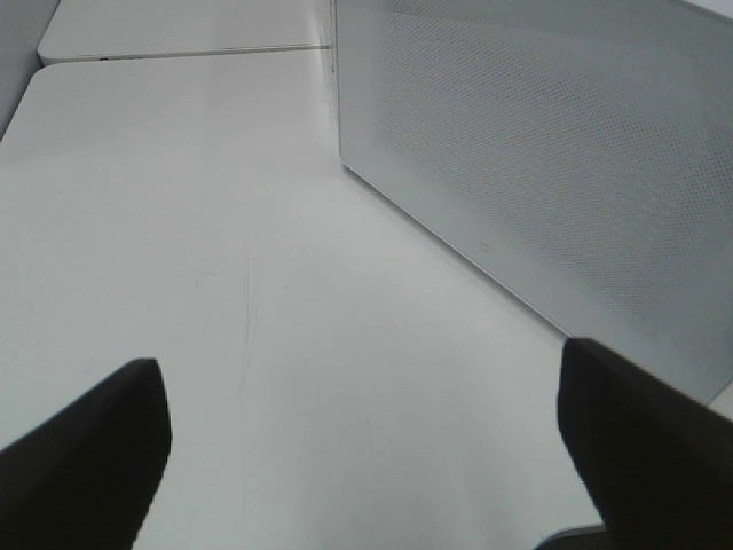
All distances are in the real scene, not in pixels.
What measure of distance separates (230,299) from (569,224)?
259mm

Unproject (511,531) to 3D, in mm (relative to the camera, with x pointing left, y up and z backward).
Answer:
(-87, -166, -338)

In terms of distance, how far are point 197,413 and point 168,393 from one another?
2.7cm

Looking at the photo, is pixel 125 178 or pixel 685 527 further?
pixel 125 178

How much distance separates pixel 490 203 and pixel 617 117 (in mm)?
124

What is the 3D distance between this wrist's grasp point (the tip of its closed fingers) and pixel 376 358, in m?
0.297

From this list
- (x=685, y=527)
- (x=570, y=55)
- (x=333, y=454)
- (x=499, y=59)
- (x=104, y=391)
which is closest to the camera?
(x=685, y=527)

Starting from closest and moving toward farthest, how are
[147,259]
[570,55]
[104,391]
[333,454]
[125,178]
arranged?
[104,391], [570,55], [333,454], [147,259], [125,178]

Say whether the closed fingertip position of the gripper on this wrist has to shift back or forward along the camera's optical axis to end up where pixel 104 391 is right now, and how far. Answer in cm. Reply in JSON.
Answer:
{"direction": "back", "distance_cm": 2.0}

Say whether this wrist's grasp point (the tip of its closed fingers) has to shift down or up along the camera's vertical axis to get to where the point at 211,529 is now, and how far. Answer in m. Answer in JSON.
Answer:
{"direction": "down", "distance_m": 0.134}

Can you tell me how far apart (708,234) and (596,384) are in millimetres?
226

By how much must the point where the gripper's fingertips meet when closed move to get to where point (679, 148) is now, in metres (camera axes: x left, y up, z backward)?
(-0.153, 0.081, -0.155)

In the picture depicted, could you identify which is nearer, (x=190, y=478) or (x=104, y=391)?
(x=104, y=391)

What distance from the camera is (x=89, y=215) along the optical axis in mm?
511

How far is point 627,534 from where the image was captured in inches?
3.83

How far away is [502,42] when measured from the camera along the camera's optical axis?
0.327m

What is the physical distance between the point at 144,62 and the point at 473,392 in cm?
54.9

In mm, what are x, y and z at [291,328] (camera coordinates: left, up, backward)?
(56, -60, -432)

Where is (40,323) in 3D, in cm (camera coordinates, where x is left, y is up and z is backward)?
(24.6, -5.6, -43.4)

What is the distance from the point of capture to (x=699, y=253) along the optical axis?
0.295 m

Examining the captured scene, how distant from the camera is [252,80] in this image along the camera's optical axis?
658 mm

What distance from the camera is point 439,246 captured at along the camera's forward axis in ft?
1.599

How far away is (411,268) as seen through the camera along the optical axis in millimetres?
471

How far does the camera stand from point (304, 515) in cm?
34.3

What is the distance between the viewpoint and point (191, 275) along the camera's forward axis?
46.6 centimetres

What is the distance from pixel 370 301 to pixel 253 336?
94mm

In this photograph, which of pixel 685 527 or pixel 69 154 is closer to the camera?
pixel 685 527
